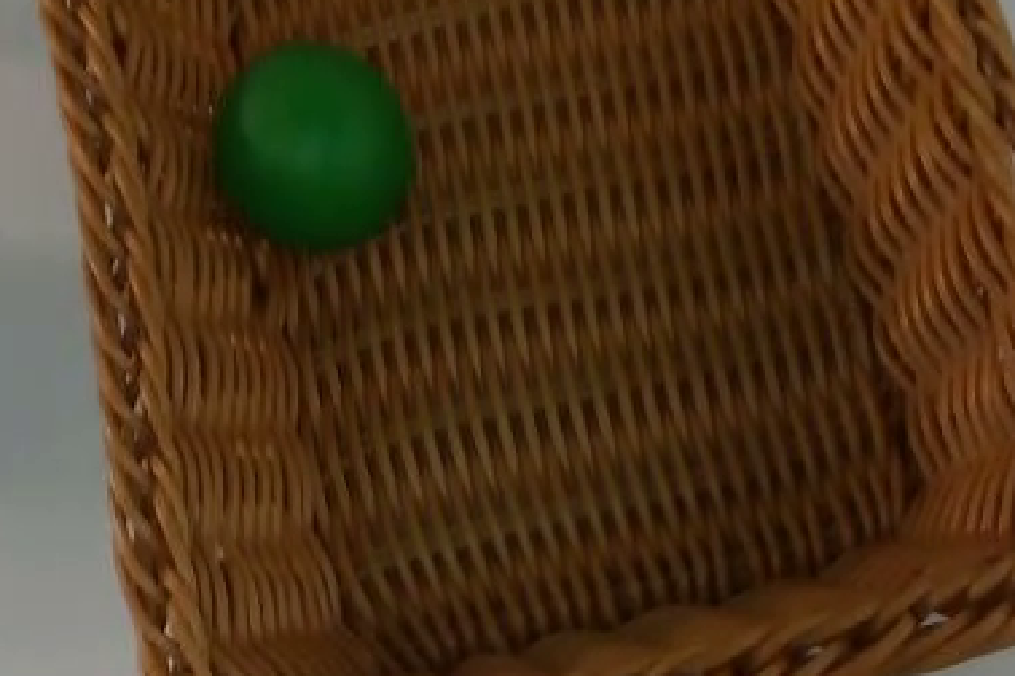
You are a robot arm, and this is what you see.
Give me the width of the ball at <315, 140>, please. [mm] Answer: 43 millimeters
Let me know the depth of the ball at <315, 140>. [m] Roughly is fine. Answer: 0.34 meters
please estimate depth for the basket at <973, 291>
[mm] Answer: 330 millimeters
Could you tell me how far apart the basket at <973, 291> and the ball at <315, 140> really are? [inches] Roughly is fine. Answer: 5 inches
